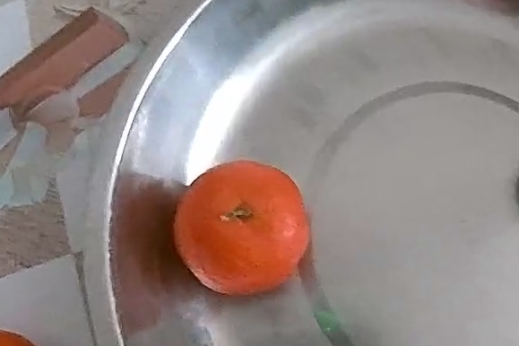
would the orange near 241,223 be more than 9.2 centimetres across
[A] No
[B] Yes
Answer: A
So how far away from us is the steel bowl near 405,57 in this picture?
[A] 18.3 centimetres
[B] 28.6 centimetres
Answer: A
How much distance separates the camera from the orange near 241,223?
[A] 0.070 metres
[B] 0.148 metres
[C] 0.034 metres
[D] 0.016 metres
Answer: B
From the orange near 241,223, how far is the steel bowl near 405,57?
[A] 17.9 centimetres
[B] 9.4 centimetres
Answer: B
